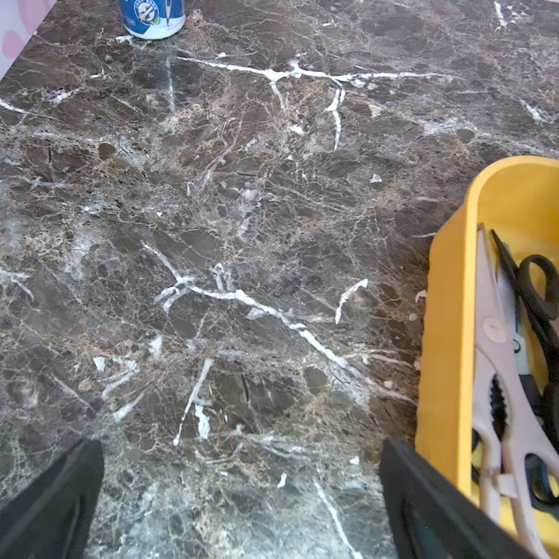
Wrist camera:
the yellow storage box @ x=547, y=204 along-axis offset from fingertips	16.2 centimetres
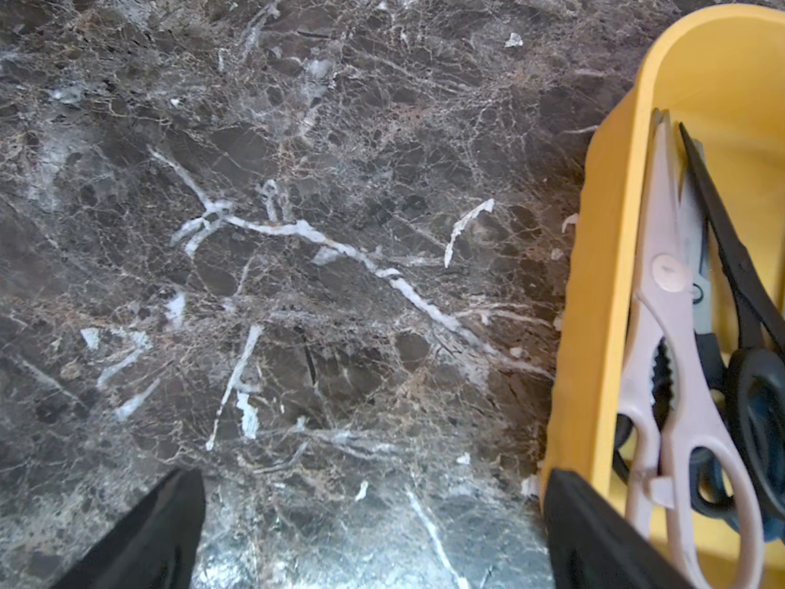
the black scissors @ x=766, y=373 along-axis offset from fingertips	8.3 centimetres
